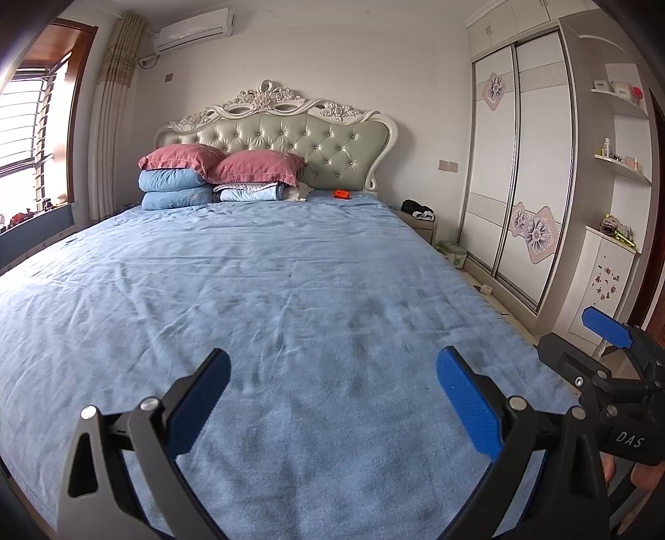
Q: Give me the depth of the blue bed sheet at [266, 291]. Answer in centimetres.
A: 46.9 cm
Q: Report the depth value at the point at [383, 159]. Answer in centimetres.
A: 184.1 cm
Q: Check which of the point at [486, 214] and the point at [144, 319] is farther from the camera.
A: the point at [486, 214]
